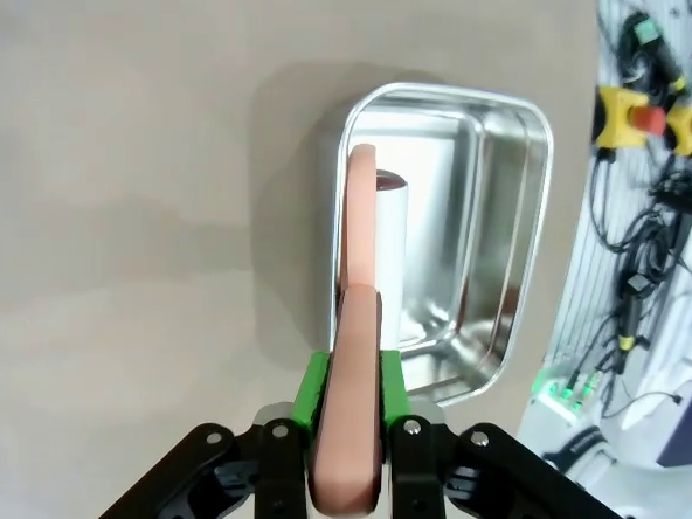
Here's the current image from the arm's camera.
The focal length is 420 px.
Which sits closer to the camera, the spot at (130, 133) or the spot at (214, 369), in this frame? Use a full sentence.
In the comparison between the spot at (130, 133) and the spot at (214, 369), the closer to the camera is the spot at (130, 133).

does the steel pan at (507, 210) sit further than 0.54 m away from the lens
Answer yes or no.
No.

Estimate how far from the lens the spot at (400, 407) is. Round it. Use a full sentence.
In this image, the depth of the spot at (400, 407) is roughly 0.11 m.

I'd like to know the distance between the spot at (400, 407) and the spot at (130, 133). Round it. Use a full sentence.
The distance separating the spot at (400, 407) and the spot at (130, 133) is roughly 0.17 m.

How far apart, point to point, are the spot at (317, 269) and the steel pan at (507, 210)? Round it. Use a full sentence.
The Euclidean distance from the spot at (317, 269) to the steel pan at (507, 210) measures 0.12 m.

Does the camera see the spot at (614, 251) at a greater distance than the spot at (689, 333)? Answer yes or no.
No.

Please tell me the depth of the spot at (75, 504) as seen from the camera. Round it. Use a full sentence.
The camera's distance to the spot at (75, 504) comes out to 0.24 m.

Depth to the spot at (317, 269), please. Round it. Tell me briefly.
The scene depth at the spot at (317, 269) is 0.25 m.

